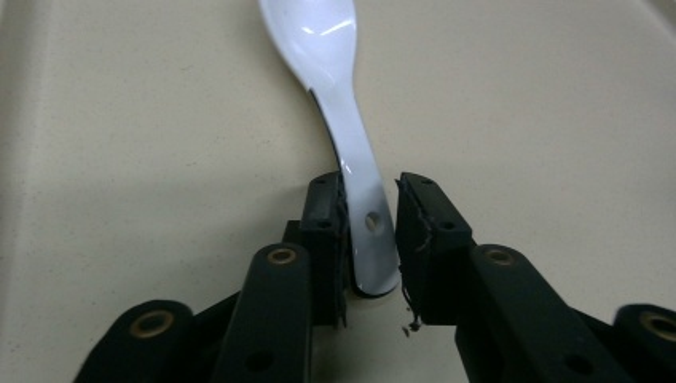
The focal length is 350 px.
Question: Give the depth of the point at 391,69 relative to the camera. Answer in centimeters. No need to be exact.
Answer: 16 cm from the camera.

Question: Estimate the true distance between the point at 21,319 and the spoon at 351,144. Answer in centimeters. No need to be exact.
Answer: roughly 9 cm

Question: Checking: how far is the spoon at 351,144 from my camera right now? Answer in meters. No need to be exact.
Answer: 0.10 m or so.

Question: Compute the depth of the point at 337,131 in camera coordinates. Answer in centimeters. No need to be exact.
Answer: Around 10 cm.

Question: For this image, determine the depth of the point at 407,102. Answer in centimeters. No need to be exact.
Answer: I'd say 15 cm.

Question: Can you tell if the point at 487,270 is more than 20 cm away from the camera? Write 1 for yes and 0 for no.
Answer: 0

